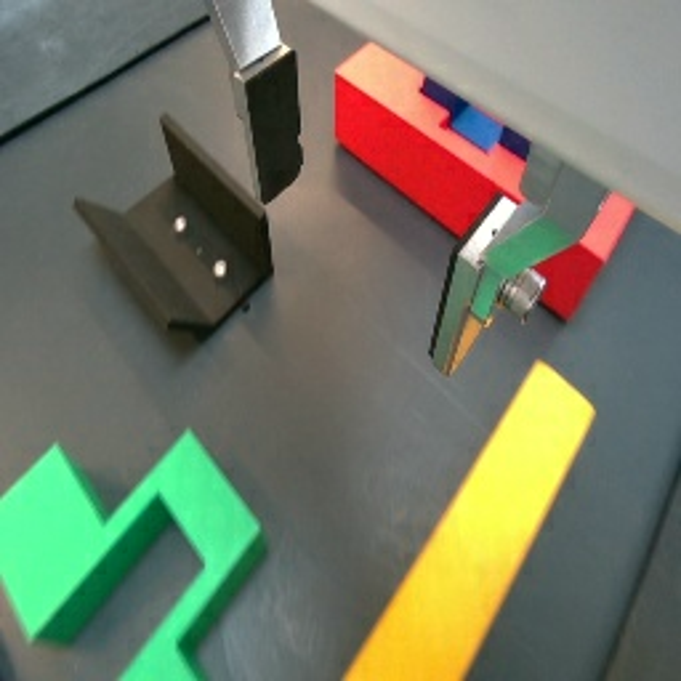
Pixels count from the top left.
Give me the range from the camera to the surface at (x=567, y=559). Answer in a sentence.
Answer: Relative to the camera, the surface at (x=567, y=559) sits at a depth of 23.6 cm.
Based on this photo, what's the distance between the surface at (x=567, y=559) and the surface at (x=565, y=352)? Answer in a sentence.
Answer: The segment joining the surface at (x=567, y=559) and the surface at (x=565, y=352) has a length of 11.0 cm.
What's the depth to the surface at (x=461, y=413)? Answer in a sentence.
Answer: The distance between the camera and the surface at (x=461, y=413) comes out to 27.3 cm.
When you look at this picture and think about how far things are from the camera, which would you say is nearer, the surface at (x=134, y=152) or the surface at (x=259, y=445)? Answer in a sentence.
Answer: From the camera's viewpoint, the closer of the surface at (x=134, y=152) and the surface at (x=259, y=445) is the surface at (x=259, y=445).
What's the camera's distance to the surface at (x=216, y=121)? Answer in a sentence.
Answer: The distance between the camera and the surface at (x=216, y=121) comes out to 40.0 cm.
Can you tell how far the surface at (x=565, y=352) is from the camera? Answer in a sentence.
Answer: The distance from the camera to the surface at (x=565, y=352) is 29.4 cm.
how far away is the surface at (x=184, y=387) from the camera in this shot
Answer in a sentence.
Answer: The distance between the camera and the surface at (x=184, y=387) comes out to 28.0 cm.
